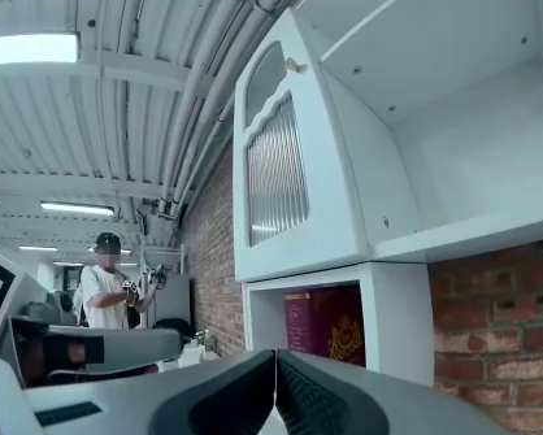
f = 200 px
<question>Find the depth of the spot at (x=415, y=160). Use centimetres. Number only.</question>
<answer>35.8</answer>
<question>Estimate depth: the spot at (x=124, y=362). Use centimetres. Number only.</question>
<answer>9.0</answer>
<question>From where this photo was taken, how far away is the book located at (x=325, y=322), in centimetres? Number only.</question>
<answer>22.2</answer>
